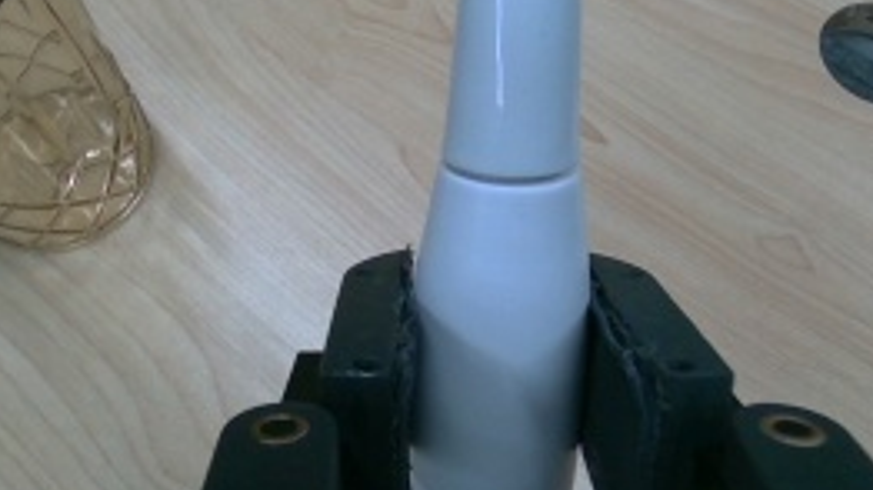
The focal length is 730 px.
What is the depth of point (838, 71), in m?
0.28
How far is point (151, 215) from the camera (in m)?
0.26
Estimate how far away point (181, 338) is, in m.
0.24
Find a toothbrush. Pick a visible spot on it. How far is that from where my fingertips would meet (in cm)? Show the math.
Where the fingertips would meet: pixel (486, 308), depth ≈ 11.2 cm
Toothbrush: pixel (501, 268), depth ≈ 8.2 cm
Ahead = object depth − fingertip depth = 8.2 − 11.2 = -3.0 cm
Right of the fingertips ≈ -0.1 cm
Down from the fingertips ≈ -0.6 cm
Straight-line distance = √(ahead² + right² + down²) = √((-3.0)² + (-0.1)² + (-0.6)²) = 3.1 cm
